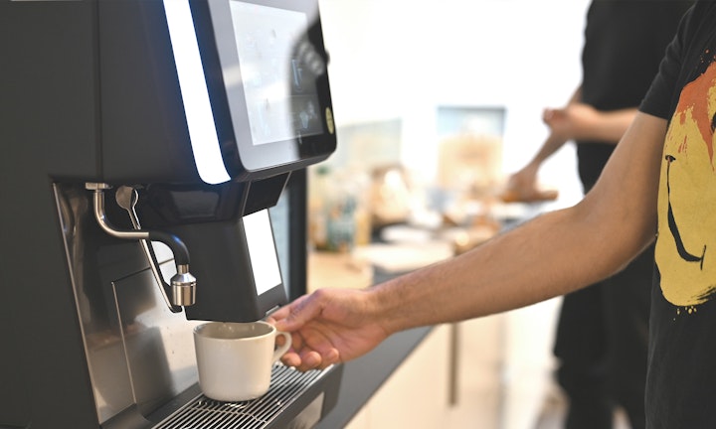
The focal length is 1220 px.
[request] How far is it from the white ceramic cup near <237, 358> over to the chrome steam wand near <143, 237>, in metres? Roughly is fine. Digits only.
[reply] 0.2
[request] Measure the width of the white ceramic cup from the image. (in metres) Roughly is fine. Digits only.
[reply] 0.1
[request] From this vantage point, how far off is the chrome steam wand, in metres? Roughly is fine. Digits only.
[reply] 1.2
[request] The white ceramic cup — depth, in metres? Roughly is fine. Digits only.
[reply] 1.3
